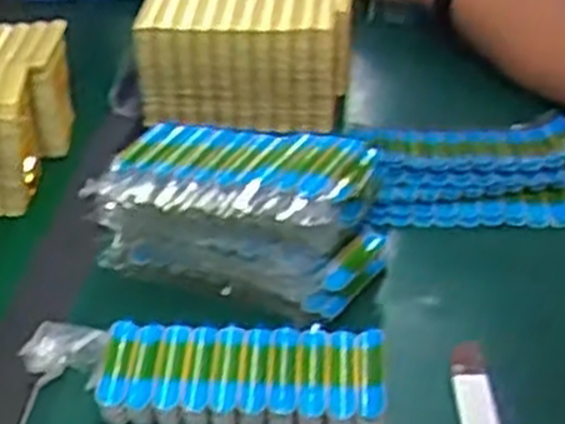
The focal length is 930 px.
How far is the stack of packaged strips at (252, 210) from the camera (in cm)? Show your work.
Edges: (89, 212), (385, 235)
Actual span ≈ 19.1 cm
Span in the image = √((385 − 89)² + (235 − 212)²) = 297 px
Depth = focal length × actual span ÷ span in the image = 930 × 19.1 ÷ 297 = 59.8 cm
